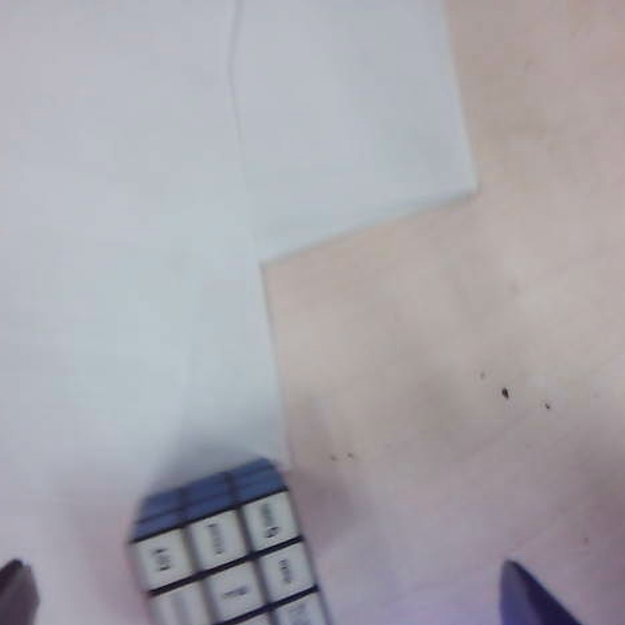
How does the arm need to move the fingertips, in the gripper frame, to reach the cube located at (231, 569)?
It's 2.3 cm to the left, 9.7 cm down and 7.9 cm forward.
